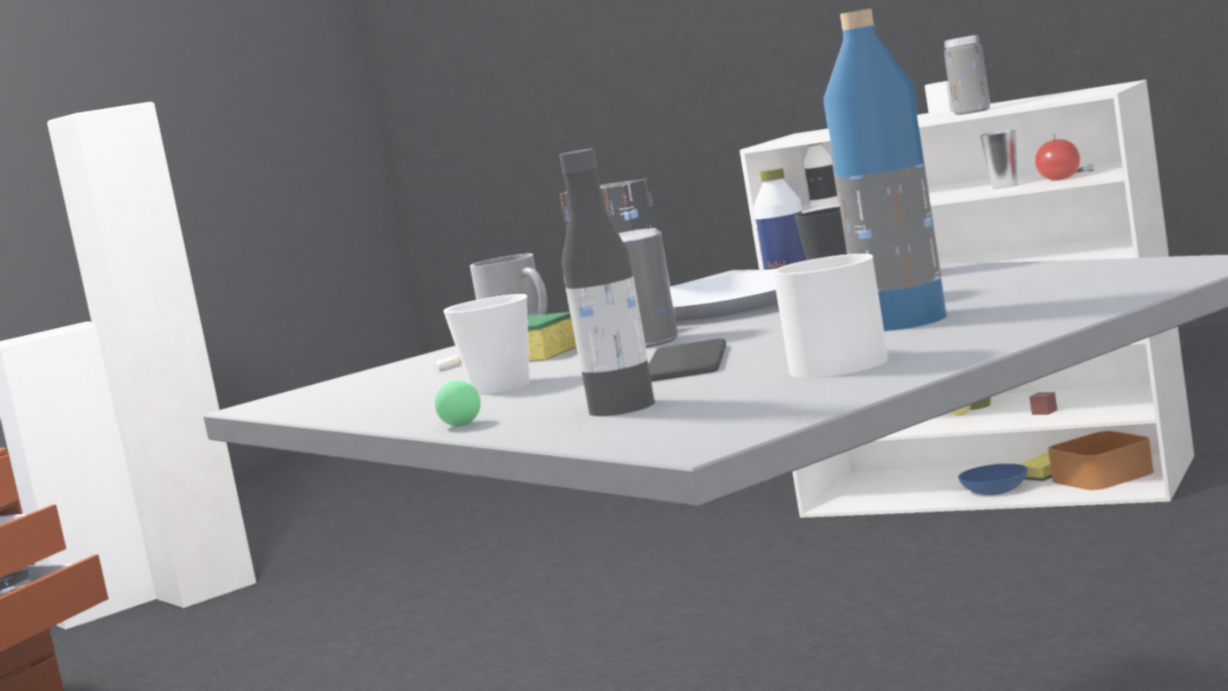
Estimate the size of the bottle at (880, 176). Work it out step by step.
Real size: about 31.1 cm
Opposite edges: (855, 11), (904, 328)
Size in pixels = sqrt((904 - 855)^2 + (328 - 11)^2) = 321 px
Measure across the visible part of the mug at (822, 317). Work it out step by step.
Real size: about 8.7 cm
Opposite edges: (781, 324), (879, 308)
Size in pixels = sqrt((879 - 781)^2 + (324 - 308)^2) = 99 px
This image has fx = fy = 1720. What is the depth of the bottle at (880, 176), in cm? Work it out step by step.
Distance from the camera = focal length * real size / size in pixels = 1720 * 31.1 / 321 = 166.6 cm
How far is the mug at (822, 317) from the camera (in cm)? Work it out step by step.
Distance from the camera = focal length * real size / size in pixels = 1720 * 8.7 / 99 = 151.2 cm
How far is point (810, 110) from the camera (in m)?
5.141
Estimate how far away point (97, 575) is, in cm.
303.4
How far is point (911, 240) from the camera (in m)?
1.674
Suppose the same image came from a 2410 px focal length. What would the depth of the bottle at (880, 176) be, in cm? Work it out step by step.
Distance from the camera = focal length * real size / size in pixels = 2410 * 31.1 / 321 = 233.5 cm
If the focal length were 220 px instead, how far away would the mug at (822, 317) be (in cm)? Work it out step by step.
Distance from the camera = focal length * real size / size in pixels = 220 * 8.7 / 99 = 19.3 cm
